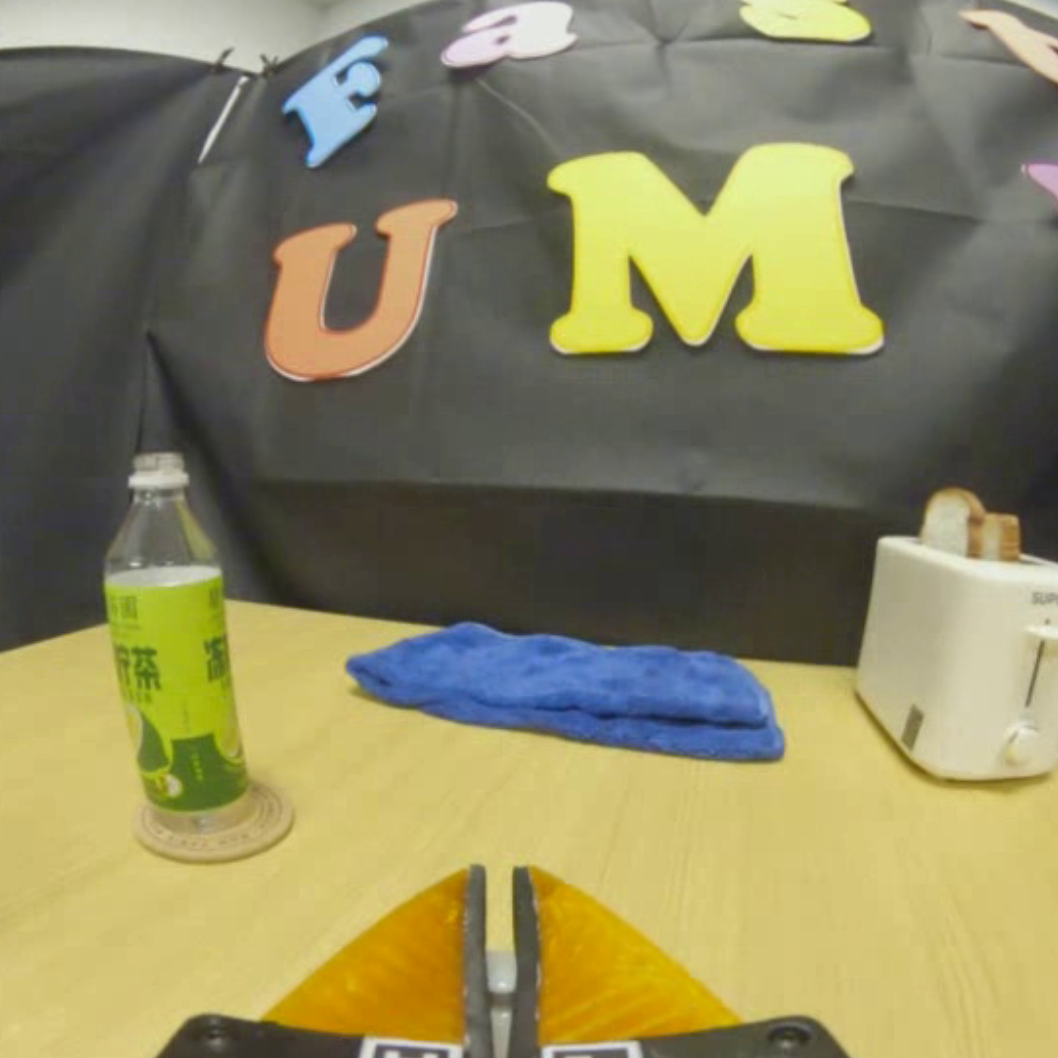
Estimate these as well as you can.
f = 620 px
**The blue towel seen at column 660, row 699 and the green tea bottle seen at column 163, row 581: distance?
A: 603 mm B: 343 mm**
B

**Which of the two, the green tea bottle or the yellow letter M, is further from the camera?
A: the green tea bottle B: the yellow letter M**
B

